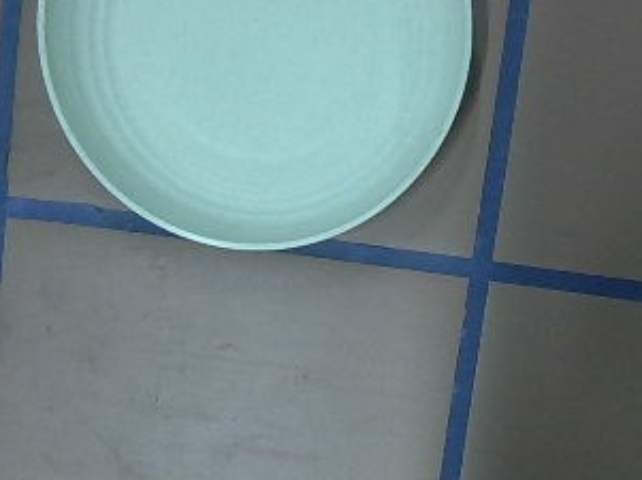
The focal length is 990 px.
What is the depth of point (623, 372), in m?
0.492
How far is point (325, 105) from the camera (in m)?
0.477
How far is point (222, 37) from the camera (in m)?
0.475
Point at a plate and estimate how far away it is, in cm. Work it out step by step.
Pixel: (259, 33)
Edges: (39, 41), (472, 41)
Span in the image = 472 - 39 = 433 px
True span ≈ 20.2 cm
Distance from the camera = focal length × true span / span in the image = 990 × 20.2 / 433 = 46.2 cm
